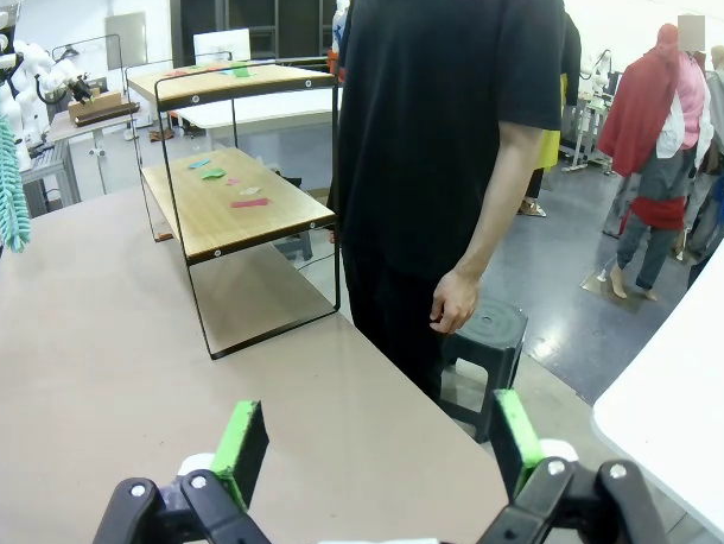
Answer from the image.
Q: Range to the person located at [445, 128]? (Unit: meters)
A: 0.61
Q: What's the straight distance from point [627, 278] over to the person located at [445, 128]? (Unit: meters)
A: 2.31
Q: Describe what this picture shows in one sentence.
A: A gripper with green-edged fingers is held over a table with a two-tier wooden shelf, while a person in black stands beside it in a workshop with robot arms and clothed mannequins in the background.
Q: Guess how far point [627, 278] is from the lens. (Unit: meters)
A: 2.32
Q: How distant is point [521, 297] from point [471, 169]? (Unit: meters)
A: 1.68
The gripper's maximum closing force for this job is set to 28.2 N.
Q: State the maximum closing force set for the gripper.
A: The maximum closing force is set to 28.2 N.
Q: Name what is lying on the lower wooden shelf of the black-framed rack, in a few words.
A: Small colorful scraps
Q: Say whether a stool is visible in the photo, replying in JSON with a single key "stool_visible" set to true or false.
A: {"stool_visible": true}
